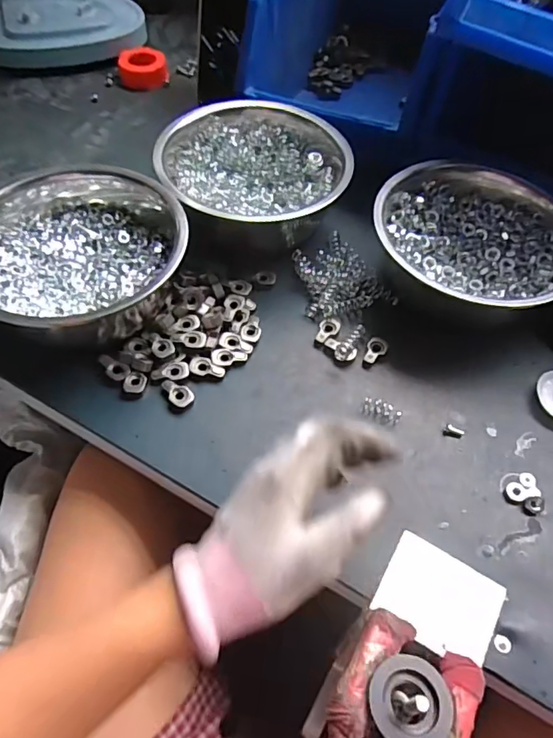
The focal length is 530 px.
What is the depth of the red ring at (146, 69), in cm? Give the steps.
Edge pixels: (117, 69), (168, 69)
True size ~ 6.8 cm
Apparent size = 168 - 117 = 51 px
Depth = focal length * true size / apparent size = 530 * 6.8 / 51 = 70.7 cm
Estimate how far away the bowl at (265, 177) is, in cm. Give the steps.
Edge pixels: (153, 169), (354, 169)
True size ~ 20.3 cm
Apparent size = 354 - 153 = 201 px
Depth = focal length * true size / apparent size = 530 * 20.3 / 201 = 53.5 cm
